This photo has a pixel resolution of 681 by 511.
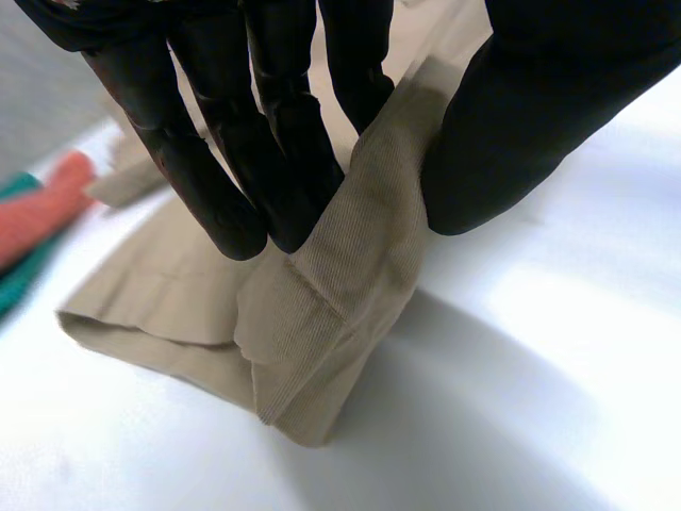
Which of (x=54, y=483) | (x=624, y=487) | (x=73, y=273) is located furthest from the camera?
(x=73, y=273)

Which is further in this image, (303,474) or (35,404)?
(35,404)

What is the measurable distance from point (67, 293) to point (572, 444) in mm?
306

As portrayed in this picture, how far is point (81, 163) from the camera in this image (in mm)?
402

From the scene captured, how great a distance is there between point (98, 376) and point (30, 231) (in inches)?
7.41

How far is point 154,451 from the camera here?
17.4 cm

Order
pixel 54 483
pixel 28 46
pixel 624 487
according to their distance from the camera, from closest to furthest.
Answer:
pixel 624 487 → pixel 54 483 → pixel 28 46

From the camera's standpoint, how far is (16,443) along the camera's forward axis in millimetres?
200

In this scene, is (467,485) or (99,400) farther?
(99,400)

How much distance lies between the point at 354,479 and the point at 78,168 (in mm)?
395

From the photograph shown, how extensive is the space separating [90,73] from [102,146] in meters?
0.160

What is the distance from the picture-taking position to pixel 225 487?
0.515 feet

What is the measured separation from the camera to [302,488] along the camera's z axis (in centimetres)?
15.0

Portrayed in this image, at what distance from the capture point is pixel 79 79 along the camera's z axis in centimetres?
61.5

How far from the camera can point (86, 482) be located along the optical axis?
173mm

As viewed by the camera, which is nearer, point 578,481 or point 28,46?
point 578,481

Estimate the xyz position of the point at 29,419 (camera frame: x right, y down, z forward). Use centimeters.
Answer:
(-15.7, 8.1, 20.8)

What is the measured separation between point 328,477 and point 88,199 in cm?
35.0

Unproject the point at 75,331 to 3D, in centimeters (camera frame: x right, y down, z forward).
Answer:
(-15.5, 4.2, 24.2)

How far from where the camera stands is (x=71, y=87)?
2.013 feet

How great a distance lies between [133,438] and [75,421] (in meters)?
0.039

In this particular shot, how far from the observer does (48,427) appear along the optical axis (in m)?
0.200

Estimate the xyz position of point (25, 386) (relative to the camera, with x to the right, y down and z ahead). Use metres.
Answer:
(-0.174, 0.070, 0.228)
